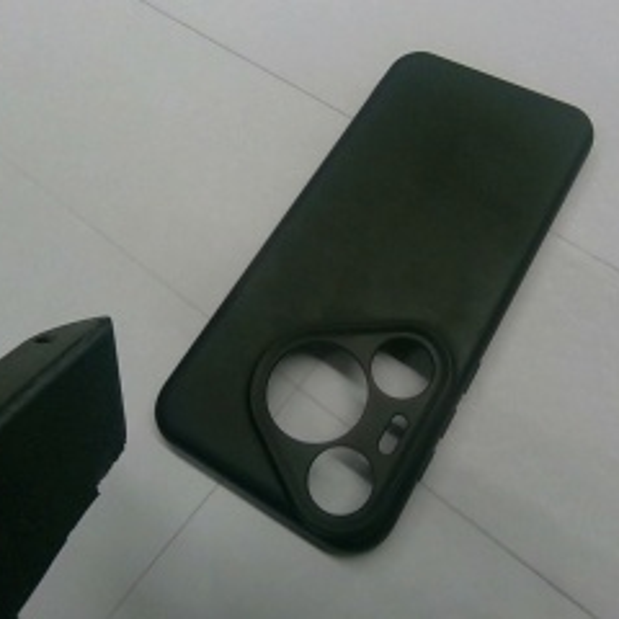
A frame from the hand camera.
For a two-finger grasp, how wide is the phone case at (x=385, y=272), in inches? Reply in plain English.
Measured across, the phone case at (x=385, y=272) comes to 3.0 inches.
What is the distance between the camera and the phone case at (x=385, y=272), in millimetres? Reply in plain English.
Looking through the camera, the phone case at (x=385, y=272) is about 177 millimetres away.
